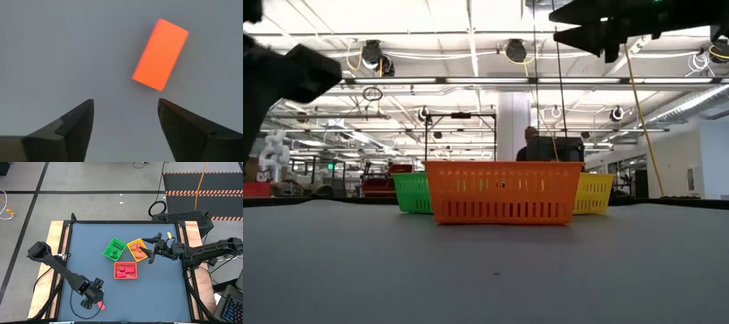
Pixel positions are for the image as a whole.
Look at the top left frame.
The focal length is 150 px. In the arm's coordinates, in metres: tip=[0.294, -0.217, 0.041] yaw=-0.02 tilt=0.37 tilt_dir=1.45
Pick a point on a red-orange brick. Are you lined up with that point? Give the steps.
Red-orange brick: pixel (160, 53)
Spot straight below the gripper: (120, 100)
Gap right in the image ≈ 0.037 m
Gap up in the image ≈ 0.047 m
Image right, in the arm's axes = (cos(yaw), sin(yaw)) = (cos(-0.02), sin(-0.02)) = (1.000, -0.020)
Image up, in the arm's axes = (-sin(yaw), cos(yaw)) = (0.020, 1.000)
Move = gap right × image right + gap up × image up = 0.037 × (1.000, -0.020) + 0.047 × (0.020, 1.000) = (0.038, 0.046) m
Target = tip + move = (0.294, -0.217) + (0.038, 0.046) = (0.332, -0.171) m
Distance to move = √(0.038² + 0.046²) = 0.060 m
Lined up (within 0.02 m)? 0.060 ≥ 0.02, so no
